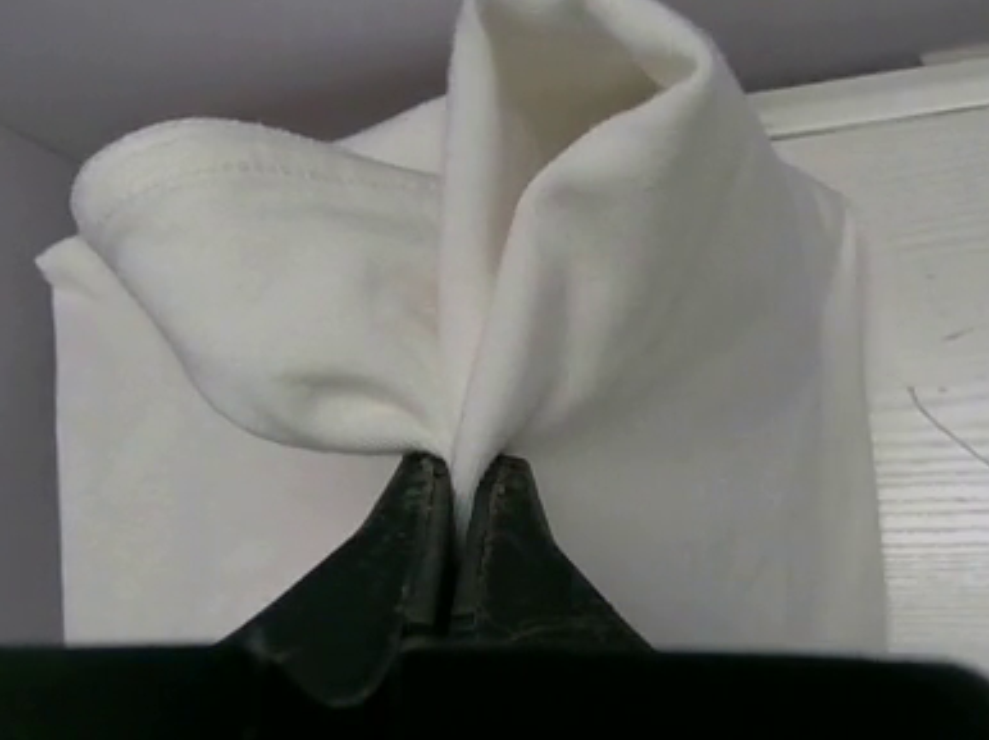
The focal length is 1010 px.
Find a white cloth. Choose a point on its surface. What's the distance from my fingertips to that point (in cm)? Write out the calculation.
Where the fingertips would meet: pixel (472, 479), depth ≈ 14.9 cm
White cloth: pixel (570, 267), depth ≈ 14.2 cm
Ahead = object depth - fingertip depth = 14.2 - 14.9 = -0.7 cm
Right of the fingertips ≈ 1.4 cm
Down from the fingertips ≈ -3.1 cm
Straight-line distance = √(ahead² + right² + down²) = √((-0.7)² + 1.4² + (-3.1)²) = 3.5 cm
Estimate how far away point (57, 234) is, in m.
0.47
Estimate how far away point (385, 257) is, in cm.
14.3
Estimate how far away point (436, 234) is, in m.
0.15
